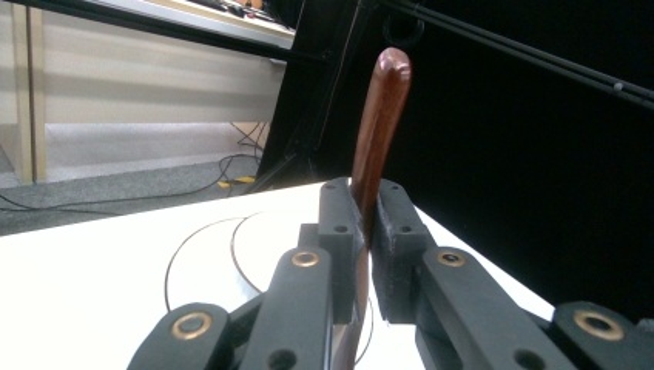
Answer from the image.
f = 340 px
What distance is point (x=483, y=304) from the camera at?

56 millimetres

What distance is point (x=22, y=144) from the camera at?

1157 millimetres

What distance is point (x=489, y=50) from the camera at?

1133 millimetres

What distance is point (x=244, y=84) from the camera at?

1734 millimetres

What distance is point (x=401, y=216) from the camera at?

84 millimetres

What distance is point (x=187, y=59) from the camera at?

1430 millimetres

